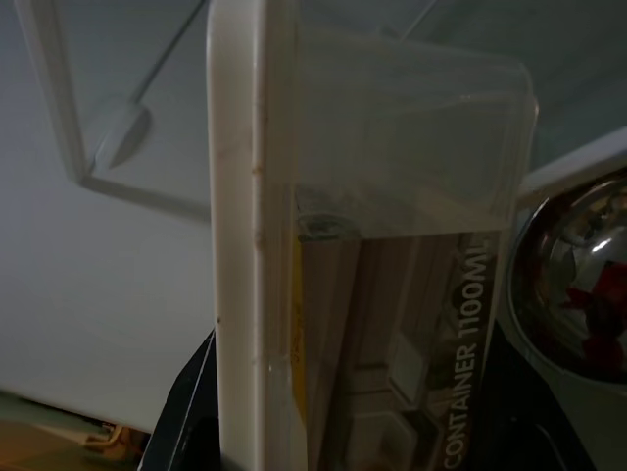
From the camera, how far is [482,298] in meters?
0.064

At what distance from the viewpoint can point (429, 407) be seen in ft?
0.216

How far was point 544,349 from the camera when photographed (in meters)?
0.344

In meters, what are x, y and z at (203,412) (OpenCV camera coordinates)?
(-0.018, 0.030, 0.065)

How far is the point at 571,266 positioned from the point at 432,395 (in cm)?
35.5

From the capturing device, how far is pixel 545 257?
35.4 cm

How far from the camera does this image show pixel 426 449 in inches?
2.64

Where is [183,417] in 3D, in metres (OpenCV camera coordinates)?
(-0.021, 0.031, 0.064)

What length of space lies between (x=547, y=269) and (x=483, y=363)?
34.5 cm

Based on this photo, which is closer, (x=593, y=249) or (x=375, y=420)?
(x=375, y=420)

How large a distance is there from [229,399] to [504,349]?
0.166ft

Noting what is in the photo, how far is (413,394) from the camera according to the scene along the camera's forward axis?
2.59 inches

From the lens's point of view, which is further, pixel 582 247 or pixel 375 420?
pixel 582 247

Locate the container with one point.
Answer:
(393,244)

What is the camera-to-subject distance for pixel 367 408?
6.7 centimetres

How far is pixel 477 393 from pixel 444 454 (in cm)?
1.2

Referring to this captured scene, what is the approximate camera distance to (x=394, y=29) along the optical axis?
1.356 feet
